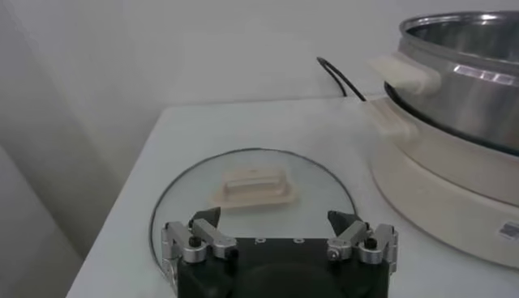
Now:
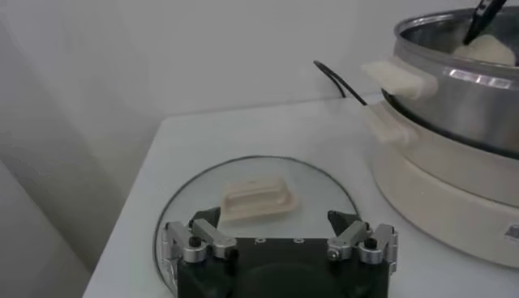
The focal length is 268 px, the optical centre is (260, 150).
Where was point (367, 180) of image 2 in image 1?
[366, 176]
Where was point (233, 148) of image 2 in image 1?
[232, 140]
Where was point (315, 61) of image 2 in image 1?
[317, 58]
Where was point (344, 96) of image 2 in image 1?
[345, 95]
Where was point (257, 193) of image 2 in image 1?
[256, 182]
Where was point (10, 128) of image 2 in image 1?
[8, 110]
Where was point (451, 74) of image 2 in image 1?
[455, 70]
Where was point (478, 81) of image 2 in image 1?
[481, 77]
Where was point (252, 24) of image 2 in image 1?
[257, 17]
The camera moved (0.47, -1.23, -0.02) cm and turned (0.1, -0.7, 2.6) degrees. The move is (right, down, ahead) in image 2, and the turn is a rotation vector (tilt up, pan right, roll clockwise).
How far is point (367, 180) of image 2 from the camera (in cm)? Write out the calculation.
Same point in image 1: (366, 176)
Lens distortion: small
With the camera's turn undone = (366, 176) rotated by (-0.1, 0.7, -2.6) degrees = (371, 172)
Shift in y = 172 - 180 = -8 px, too small to triangulate
Depth by eye ~ 42.7 cm
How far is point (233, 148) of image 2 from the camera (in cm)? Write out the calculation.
Same point in image 1: (232, 140)
Lens distortion: small
With the camera's turn undone = (232, 140) rotated by (-0.1, 0.7, -2.6) degrees = (235, 142)
Shift in y = 142 - 148 = -6 px, too small to triangulate
Depth by eye ~ 51.3 cm
